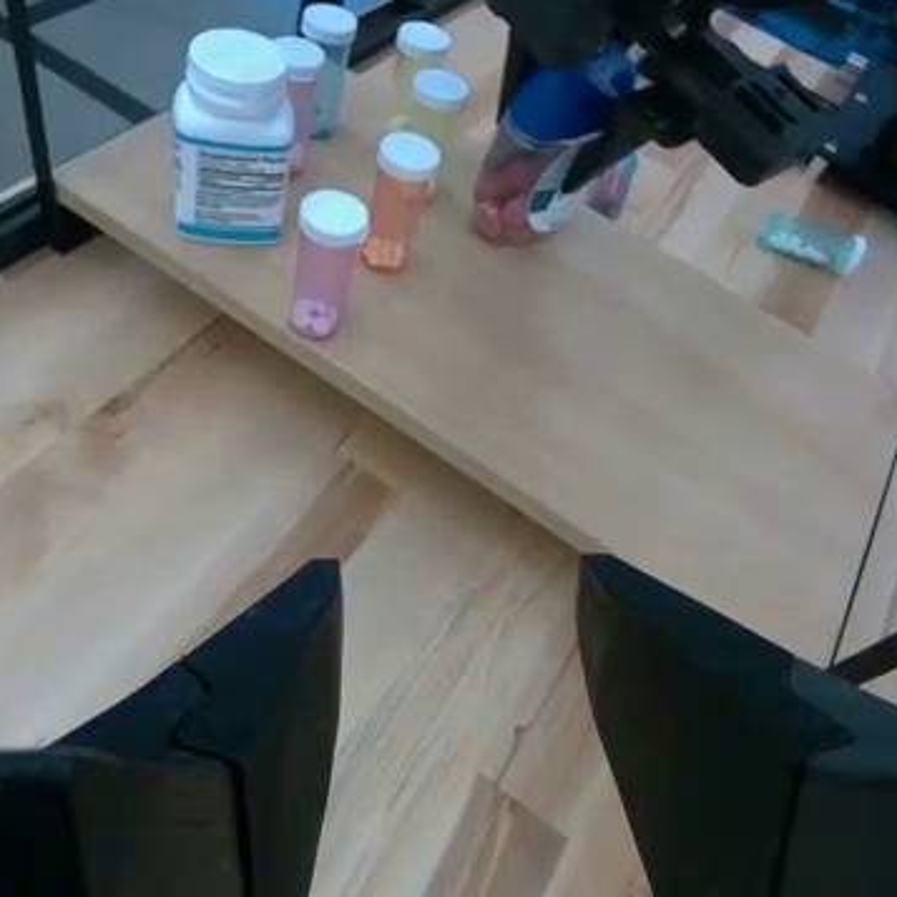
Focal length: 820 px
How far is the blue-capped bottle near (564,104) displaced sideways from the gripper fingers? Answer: Right: 6.6 centimeters.
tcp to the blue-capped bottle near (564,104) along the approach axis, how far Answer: 28.1 centimeters.
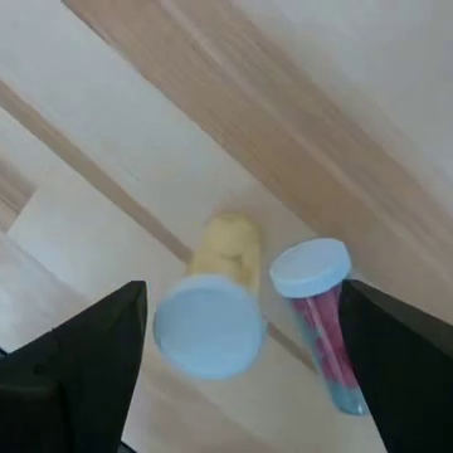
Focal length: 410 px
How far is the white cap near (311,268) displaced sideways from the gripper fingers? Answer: Right: 2.2 centimeters.
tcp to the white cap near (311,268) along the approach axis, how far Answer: 2.1 centimeters.
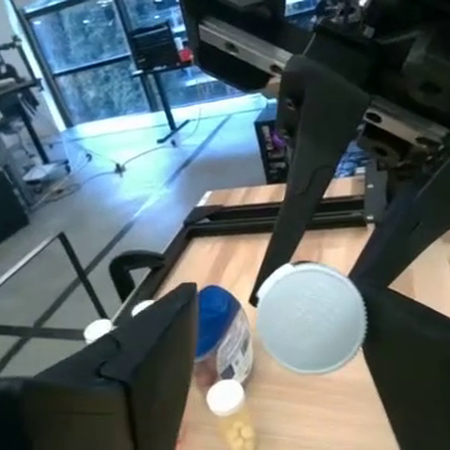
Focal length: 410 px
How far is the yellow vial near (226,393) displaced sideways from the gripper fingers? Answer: Left: 1.8 centimeters.
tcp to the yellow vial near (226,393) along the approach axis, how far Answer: 13.6 centimeters.
